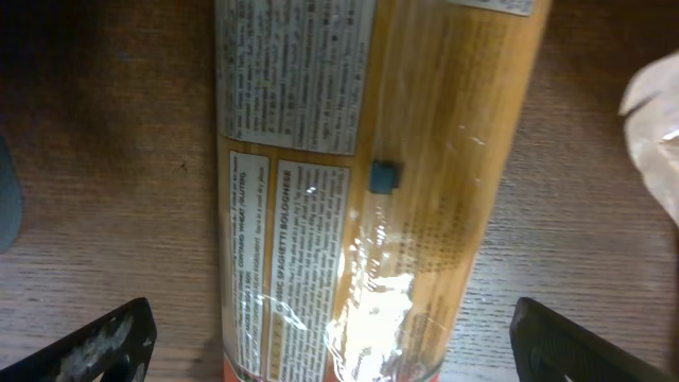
What distance separates point (442, 327) from point (246, 334)?
A: 7 cm
B: 3 cm
C: 2 cm
A
Which of point (137, 309) or point (246, 334) is the shorter distance from the camera?
A: point (246, 334)
B: point (137, 309)
B
Estimate depth: point (254, 21).
A: 8 cm
B: 4 cm
C: 5 cm
A
